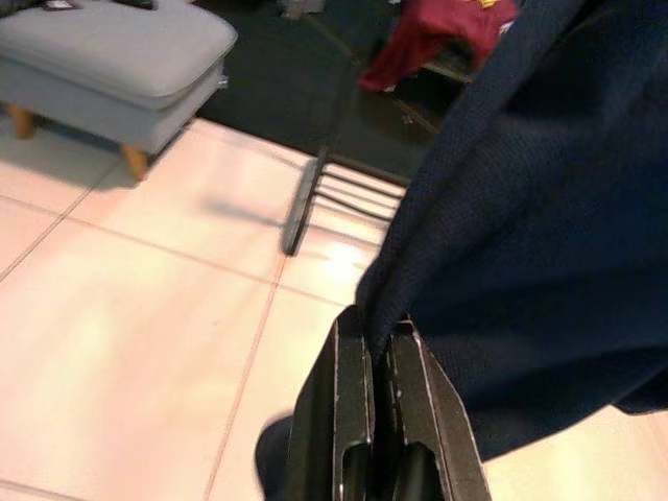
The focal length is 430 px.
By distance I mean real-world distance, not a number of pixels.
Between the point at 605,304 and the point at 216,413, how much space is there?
2.561ft

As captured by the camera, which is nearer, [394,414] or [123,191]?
[394,414]

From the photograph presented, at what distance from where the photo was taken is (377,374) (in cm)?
7.7

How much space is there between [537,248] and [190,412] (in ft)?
2.596

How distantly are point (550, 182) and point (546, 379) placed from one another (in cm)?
6.1

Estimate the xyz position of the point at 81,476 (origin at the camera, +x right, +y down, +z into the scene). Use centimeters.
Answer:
(-39.9, 35.3, 66.3)

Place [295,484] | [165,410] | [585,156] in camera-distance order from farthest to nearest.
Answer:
[165,410], [585,156], [295,484]

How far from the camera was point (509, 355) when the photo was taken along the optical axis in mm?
112

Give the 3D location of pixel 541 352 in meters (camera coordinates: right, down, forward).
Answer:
(0.054, 0.027, 0.113)

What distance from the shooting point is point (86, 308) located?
0.817 metres

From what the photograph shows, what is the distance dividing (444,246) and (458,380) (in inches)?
1.96

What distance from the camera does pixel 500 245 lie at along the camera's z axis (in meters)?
0.094

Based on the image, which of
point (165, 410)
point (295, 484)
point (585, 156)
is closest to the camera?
point (295, 484)

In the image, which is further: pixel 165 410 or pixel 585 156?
pixel 165 410

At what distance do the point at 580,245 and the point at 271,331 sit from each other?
850 mm

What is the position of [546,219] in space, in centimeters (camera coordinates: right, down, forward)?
(4.6, -0.7, 9.3)

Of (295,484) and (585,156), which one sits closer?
(295,484)

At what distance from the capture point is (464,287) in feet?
0.332

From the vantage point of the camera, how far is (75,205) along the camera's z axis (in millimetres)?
959

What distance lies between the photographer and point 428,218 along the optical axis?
0.077 meters

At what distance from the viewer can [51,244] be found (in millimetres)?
878

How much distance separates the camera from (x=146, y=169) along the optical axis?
3.598ft

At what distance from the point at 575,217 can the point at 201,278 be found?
914 millimetres
